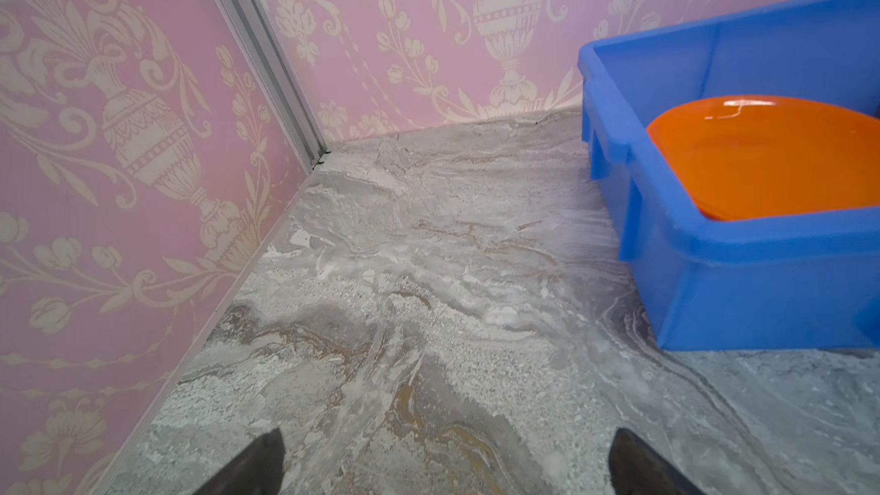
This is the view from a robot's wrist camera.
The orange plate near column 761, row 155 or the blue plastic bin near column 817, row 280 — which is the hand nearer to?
The blue plastic bin

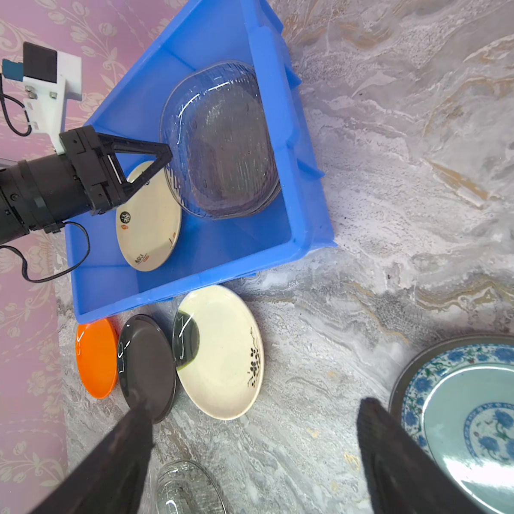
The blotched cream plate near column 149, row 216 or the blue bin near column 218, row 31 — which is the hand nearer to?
The blue bin

